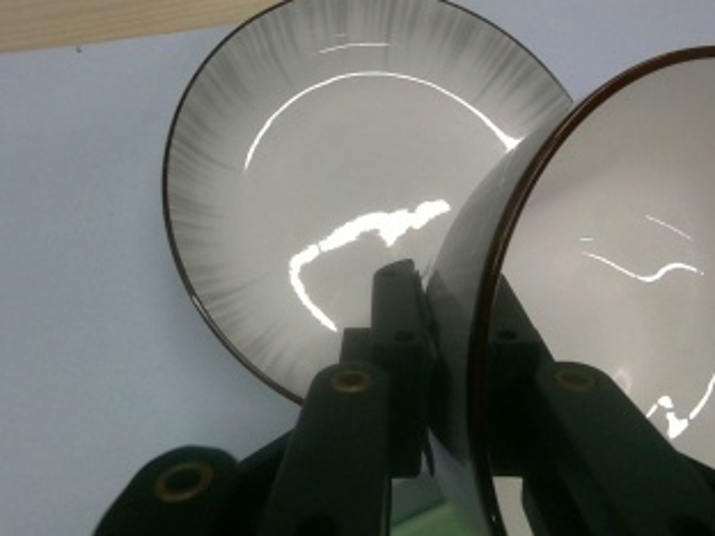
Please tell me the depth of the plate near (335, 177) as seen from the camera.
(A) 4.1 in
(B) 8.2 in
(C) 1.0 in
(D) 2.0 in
(B) 8.2 in
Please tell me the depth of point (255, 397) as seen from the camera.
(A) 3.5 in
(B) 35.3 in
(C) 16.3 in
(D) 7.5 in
(D) 7.5 in
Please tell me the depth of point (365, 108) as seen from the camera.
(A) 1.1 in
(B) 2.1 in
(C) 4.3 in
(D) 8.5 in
(D) 8.5 in
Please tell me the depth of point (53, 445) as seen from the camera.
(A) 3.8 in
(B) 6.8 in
(B) 6.8 in
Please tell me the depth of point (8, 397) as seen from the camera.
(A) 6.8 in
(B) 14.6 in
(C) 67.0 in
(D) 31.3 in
(A) 6.8 in
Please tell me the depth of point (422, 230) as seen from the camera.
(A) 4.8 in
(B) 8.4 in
(B) 8.4 in
